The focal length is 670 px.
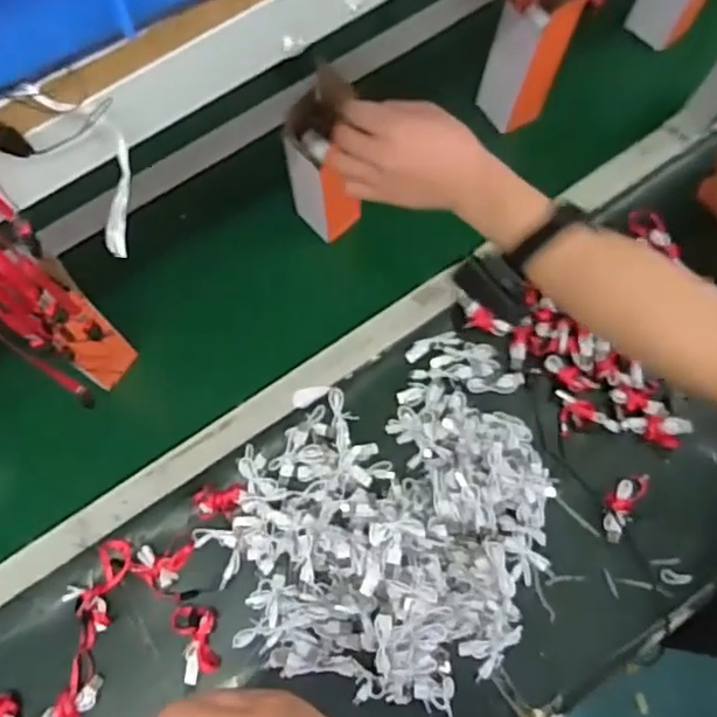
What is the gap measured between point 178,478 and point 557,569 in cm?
42.7

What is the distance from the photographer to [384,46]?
927 millimetres

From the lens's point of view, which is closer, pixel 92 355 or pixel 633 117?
pixel 92 355

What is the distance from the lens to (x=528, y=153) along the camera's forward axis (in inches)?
41.97

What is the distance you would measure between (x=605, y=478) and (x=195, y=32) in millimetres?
678

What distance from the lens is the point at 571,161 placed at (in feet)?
3.42

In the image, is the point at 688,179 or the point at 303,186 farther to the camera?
the point at 688,179

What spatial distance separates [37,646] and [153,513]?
17.4 centimetres

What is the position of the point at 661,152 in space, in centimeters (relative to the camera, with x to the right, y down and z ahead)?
(38.7, -26.6, 89.0)

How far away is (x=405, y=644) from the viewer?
653 millimetres

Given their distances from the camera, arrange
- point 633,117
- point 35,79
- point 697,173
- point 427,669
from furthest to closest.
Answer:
point 633,117, point 697,173, point 427,669, point 35,79

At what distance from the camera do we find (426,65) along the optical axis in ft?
3.19

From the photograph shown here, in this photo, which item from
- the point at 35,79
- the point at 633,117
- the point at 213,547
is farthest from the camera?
the point at 633,117

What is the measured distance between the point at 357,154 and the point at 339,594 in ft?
1.42

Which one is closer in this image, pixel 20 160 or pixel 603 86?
pixel 20 160

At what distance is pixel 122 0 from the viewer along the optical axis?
0.762 ft

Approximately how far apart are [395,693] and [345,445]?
24.9cm

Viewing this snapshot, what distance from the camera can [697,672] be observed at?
1.49 m

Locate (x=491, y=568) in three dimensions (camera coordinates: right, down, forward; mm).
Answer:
(133, 215, 709)

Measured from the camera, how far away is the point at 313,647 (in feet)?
2.16

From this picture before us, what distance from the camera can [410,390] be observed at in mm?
790

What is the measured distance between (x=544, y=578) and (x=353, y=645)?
0.695 feet

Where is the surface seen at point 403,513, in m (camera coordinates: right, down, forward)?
(0.043, 0.156, 0.688)
